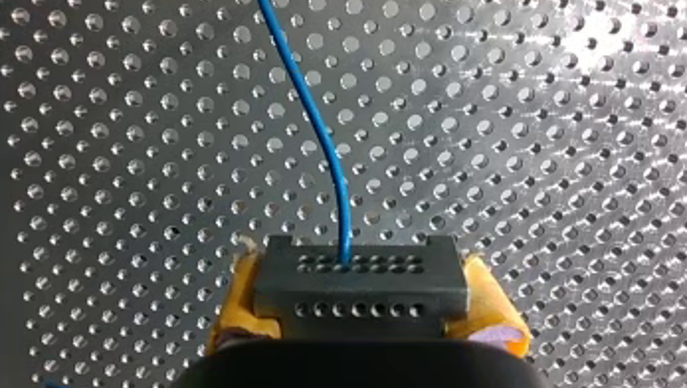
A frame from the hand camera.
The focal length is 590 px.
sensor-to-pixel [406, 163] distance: 34.8 centimetres
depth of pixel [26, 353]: 39.1 centimetres
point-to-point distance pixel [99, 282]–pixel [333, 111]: 18.1 centimetres
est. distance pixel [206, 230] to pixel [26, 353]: 15.0 centimetres
